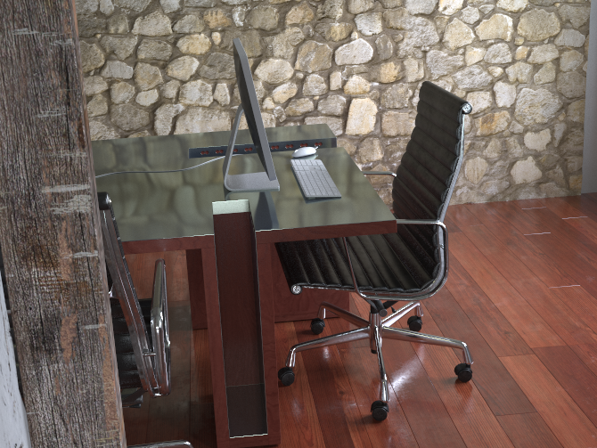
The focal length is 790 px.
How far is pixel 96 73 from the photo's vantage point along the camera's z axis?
415 centimetres

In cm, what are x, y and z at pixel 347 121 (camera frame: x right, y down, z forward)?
(27, -57, 442)

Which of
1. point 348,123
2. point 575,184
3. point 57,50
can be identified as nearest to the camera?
point 57,50

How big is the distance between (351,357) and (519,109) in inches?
83.6

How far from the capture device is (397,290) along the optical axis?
263 cm

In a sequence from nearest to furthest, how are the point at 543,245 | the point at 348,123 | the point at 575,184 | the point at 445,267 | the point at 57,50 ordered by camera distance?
the point at 57,50 → the point at 445,267 → the point at 543,245 → the point at 348,123 → the point at 575,184

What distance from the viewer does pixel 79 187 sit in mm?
1422

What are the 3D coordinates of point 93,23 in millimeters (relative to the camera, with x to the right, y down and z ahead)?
(-1089, -1062, 4061)

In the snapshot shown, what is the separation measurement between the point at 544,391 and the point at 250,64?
229 cm

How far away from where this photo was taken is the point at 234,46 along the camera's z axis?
267 centimetres

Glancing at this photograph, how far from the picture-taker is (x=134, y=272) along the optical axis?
3.92 meters

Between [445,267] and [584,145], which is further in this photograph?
[584,145]

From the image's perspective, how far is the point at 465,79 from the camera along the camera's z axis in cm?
442

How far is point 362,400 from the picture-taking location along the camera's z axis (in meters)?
2.81

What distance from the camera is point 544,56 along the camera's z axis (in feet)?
14.5

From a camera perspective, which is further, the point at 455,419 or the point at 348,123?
the point at 348,123

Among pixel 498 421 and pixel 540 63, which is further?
pixel 540 63

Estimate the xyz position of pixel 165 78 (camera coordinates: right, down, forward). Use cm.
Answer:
(-72, -79, 421)

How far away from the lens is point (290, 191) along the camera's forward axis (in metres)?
2.66

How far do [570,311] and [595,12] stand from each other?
1916mm

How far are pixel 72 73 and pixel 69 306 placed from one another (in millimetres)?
449

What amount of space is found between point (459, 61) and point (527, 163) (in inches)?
29.3

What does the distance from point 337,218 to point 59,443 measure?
3.59 ft
